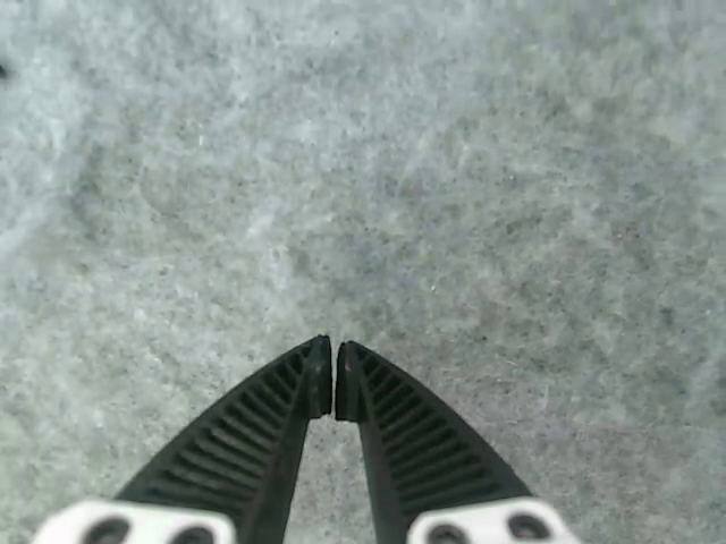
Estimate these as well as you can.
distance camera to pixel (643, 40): 11.9 centimetres
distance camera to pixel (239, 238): 12.7 centimetres
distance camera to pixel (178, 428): 13.6 centimetres
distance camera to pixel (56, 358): 13.1 centimetres
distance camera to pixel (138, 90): 12.0 centimetres
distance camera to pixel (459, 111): 12.2 centimetres
